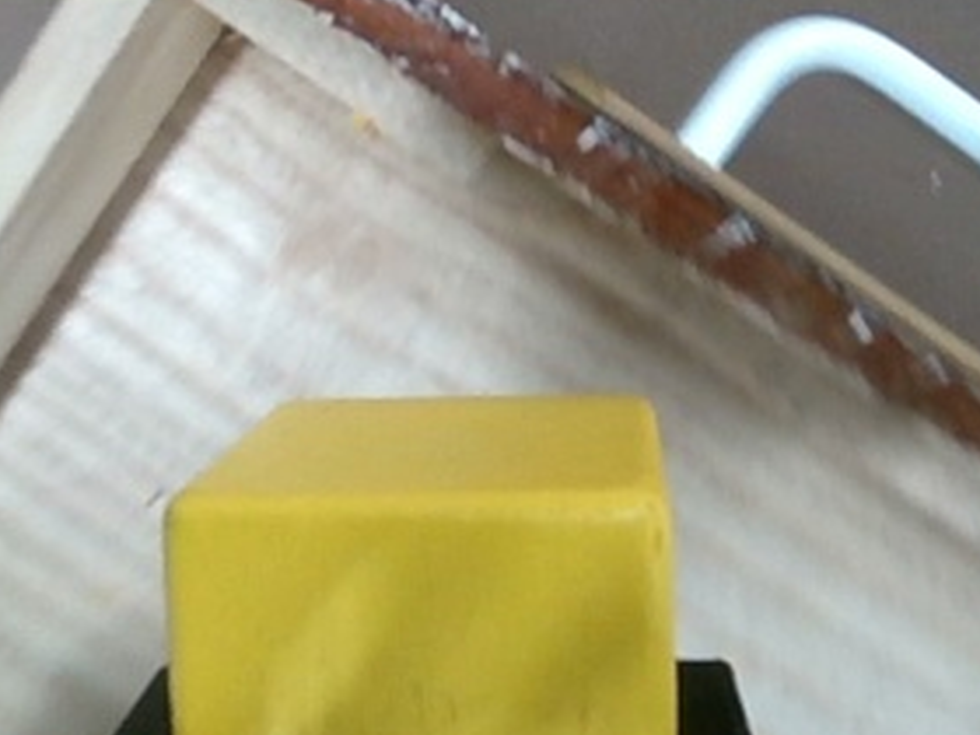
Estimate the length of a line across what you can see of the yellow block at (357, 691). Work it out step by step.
Physical size: about 4.7 cm
Edges: (173, 691), (673, 691)
Size in pixels = 673 - 173 = 500 px
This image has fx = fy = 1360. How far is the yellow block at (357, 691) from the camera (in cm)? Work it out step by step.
Depth = focal length * physical size / size in pixels = 1360 * 4.7 / 500 = 12.8 cm
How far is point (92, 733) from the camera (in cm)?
24.1
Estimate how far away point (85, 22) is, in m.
0.174
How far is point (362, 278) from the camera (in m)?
0.231
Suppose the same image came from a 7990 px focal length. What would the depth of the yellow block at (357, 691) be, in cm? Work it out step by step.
Depth = focal length * physical size / size in pixels = 7990 * 4.7 / 500 = 75.1 cm
